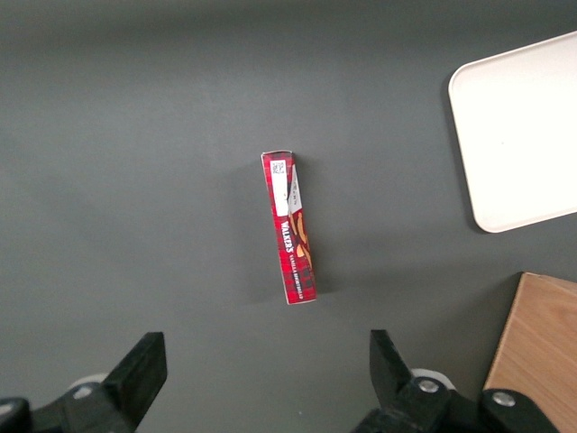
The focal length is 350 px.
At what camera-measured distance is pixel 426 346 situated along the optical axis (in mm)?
598

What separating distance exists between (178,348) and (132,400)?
54.0cm

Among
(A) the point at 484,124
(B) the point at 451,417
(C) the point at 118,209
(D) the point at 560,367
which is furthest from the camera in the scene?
(C) the point at 118,209

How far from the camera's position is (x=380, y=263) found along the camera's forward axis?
0.577 metres

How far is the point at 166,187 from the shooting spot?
1.857 feet

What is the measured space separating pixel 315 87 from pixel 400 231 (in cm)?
26.5

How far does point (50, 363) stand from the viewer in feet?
2.040

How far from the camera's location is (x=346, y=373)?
610 mm

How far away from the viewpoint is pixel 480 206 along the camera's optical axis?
21.74 inches

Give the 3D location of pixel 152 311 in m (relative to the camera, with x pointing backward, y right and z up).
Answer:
(-0.601, -0.239, -0.156)

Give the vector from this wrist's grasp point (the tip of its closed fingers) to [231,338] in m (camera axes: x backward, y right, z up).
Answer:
(-0.442, -0.092, -0.151)

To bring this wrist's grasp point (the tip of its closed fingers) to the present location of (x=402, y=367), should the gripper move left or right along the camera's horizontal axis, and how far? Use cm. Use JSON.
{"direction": "right", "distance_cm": 4.9}

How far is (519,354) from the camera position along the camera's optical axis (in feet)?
1.758

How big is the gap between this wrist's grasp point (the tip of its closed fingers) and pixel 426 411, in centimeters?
8.6

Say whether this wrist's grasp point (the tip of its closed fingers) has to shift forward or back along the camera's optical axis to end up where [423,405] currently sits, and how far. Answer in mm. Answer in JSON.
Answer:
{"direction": "back", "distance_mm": 69}

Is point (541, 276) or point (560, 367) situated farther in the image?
point (541, 276)

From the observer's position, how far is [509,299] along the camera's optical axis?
581mm

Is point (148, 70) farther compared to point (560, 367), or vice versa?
point (148, 70)

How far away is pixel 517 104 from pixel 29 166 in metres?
0.776

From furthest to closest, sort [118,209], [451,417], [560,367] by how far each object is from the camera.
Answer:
[118,209] → [560,367] → [451,417]

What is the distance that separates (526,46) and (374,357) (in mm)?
582

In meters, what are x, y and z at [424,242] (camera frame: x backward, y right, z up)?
(-0.569, 0.217, -0.034)

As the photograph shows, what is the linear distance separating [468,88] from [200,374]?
645 millimetres

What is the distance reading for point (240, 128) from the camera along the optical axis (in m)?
0.548

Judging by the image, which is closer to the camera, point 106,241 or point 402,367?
point 402,367

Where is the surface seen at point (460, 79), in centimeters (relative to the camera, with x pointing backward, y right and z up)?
(-52.5, 25.5, 21.3)

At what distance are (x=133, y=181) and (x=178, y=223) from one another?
0.098 m
